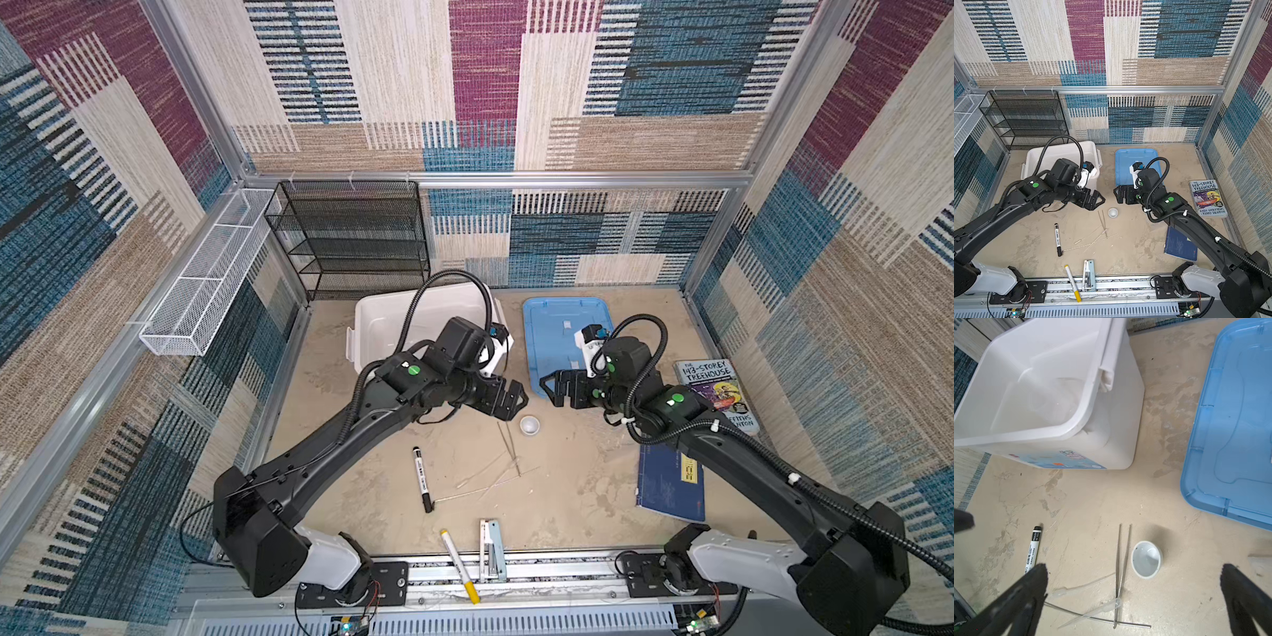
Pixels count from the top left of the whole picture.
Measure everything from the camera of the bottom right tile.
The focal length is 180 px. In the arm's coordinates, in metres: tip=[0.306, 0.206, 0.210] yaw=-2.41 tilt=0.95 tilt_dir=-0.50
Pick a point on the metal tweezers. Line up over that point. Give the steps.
Metal tweezers: pixel (1125, 562)
Where the gripper would land: (1189, 564)
Gap right in the image ≈ -0.101 m
Gap up in the image ≈ 0.001 m
Image right, in the arm's axes = (cos(yaw), sin(yaw)) = (cos(-2.41), sin(-2.41)) = (-0.744, -0.668)
Image up, in the arm's axes = (-sin(yaw), cos(yaw)) = (0.668, -0.744)
Move = gap right × image right + gap up × image up = -0.101 × (-0.744, -0.668) + 0.001 × (0.668, -0.744) = (0.076, 0.067) m
Target = tip + move = (0.306, 0.206) + (0.076, 0.067) = (0.382, 0.273) m
Distance to move = √(0.076² + 0.067²) = 0.101 m
Lined up before the move (within 0.02 m)? 0.101 ≥ 0.02, so no
